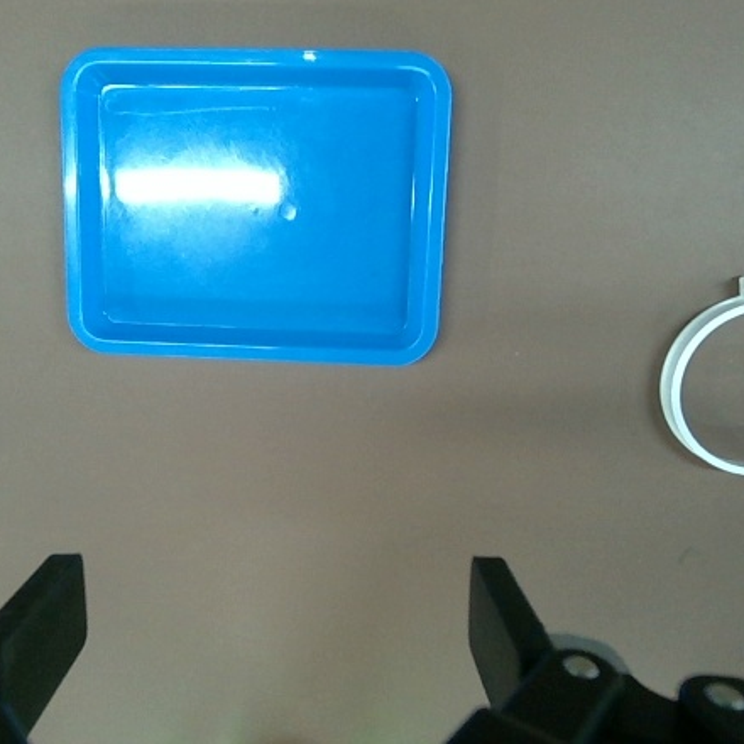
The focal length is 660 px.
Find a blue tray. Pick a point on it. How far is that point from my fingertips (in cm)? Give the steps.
Where the fingertips would meet: at (277, 593), depth ≈ 16.4 cm
Blue tray: at (88, 205), depth ≈ 58.6 cm
Forward = object depth - fingertip depth = 58.6 - 16.4 = 42.2 cm
Right of the fingertips ≈ -19.5 cm
Down from the fingertips ≈ -18.8 cm
Total distance = √(forward² + right² + down²) = √(42.2² + (-19.5)² + (-18.8)²) = 50.1 cm
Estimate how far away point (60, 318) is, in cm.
61.9
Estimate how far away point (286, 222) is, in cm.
59.2
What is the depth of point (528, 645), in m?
0.115
